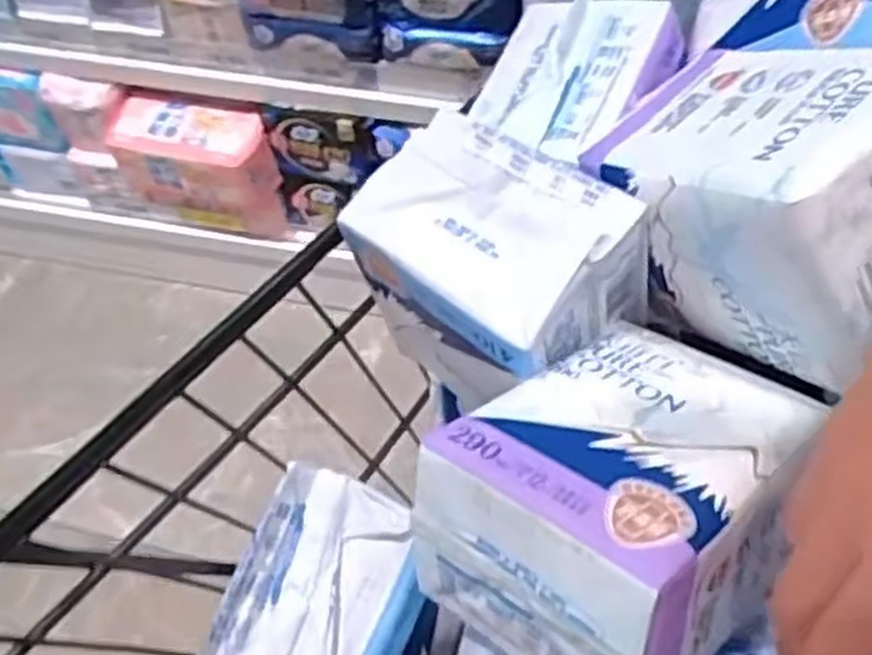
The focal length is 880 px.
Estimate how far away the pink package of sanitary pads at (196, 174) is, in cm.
117.6
